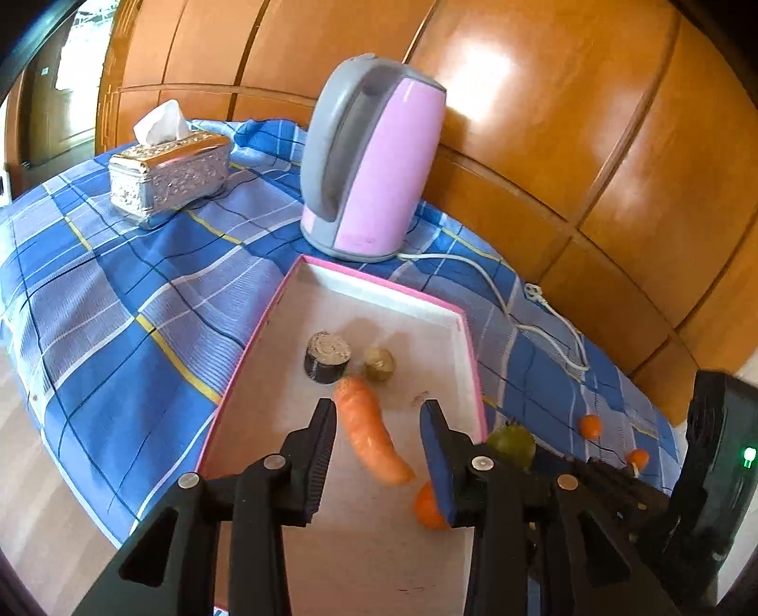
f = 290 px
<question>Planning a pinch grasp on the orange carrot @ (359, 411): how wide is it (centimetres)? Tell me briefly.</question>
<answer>The orange carrot @ (359, 411) has a width of 2.5 centimetres.</answer>
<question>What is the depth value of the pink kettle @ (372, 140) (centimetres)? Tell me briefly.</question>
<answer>The camera is separated from the pink kettle @ (372, 140) by 24.5 centimetres.</answer>
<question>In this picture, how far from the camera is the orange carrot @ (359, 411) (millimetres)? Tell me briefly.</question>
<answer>The camera is separated from the orange carrot @ (359, 411) by 188 millimetres.</answer>
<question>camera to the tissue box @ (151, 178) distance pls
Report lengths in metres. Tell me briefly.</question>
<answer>The camera is separated from the tissue box @ (151, 178) by 0.233 metres.</answer>
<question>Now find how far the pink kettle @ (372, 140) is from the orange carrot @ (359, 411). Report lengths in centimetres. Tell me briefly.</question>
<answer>Going straight from the orange carrot @ (359, 411) to the pink kettle @ (372, 140) covers 24.9 centimetres.</answer>
